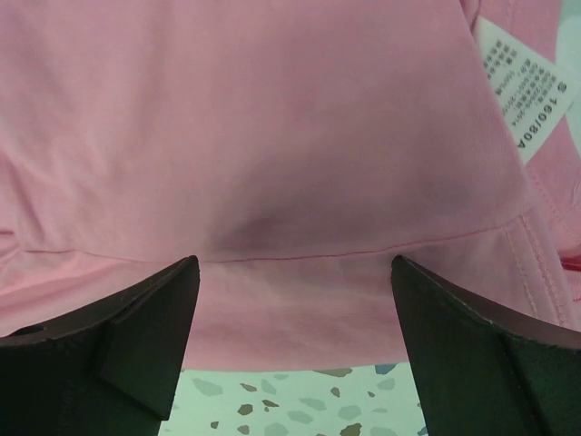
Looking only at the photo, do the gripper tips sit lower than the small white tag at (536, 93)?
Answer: Yes
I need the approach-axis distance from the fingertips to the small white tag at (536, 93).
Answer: 0.027 meters
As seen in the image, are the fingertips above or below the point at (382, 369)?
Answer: Above
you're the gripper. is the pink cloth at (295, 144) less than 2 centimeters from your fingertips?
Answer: No
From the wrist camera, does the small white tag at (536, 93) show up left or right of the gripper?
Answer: Right
